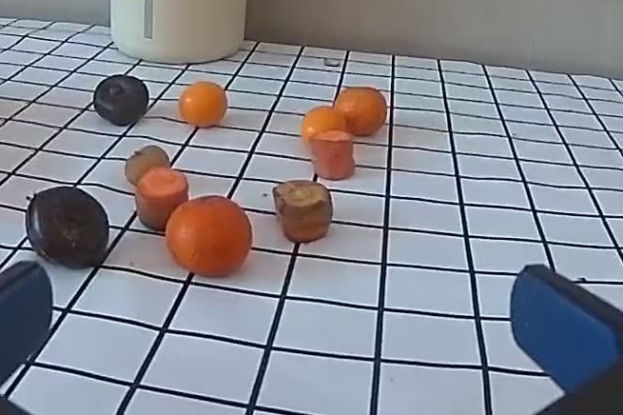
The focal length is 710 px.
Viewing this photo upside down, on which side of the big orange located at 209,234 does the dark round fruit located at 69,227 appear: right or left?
Right
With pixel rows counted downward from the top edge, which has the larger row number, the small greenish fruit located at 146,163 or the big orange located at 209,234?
The big orange
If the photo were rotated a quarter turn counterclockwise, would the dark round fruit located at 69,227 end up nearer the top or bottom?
Bottom
